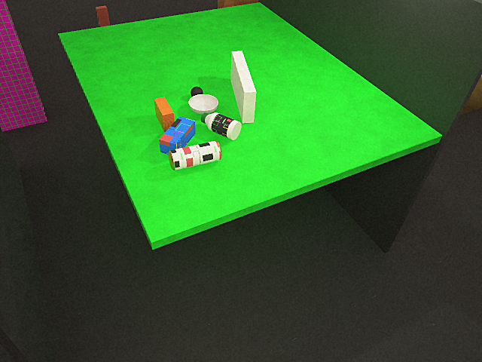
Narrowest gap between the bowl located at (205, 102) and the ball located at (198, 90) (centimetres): 1
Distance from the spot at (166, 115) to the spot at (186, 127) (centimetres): 7
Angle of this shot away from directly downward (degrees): 45
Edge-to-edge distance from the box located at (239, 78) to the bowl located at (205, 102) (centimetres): 6
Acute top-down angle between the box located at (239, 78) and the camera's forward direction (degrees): 12
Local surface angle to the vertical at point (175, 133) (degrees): 90
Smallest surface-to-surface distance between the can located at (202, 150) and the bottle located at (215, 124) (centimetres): 6
